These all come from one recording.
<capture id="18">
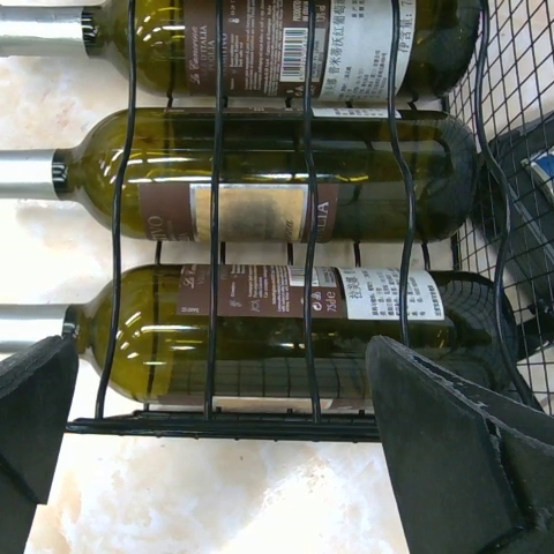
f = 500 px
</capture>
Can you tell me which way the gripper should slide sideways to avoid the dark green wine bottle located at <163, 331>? Right.
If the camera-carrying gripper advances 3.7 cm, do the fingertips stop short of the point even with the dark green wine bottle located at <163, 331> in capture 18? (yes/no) Yes.
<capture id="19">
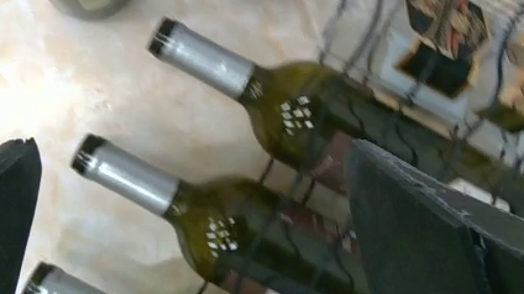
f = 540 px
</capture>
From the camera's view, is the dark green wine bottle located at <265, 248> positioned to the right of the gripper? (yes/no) Yes.
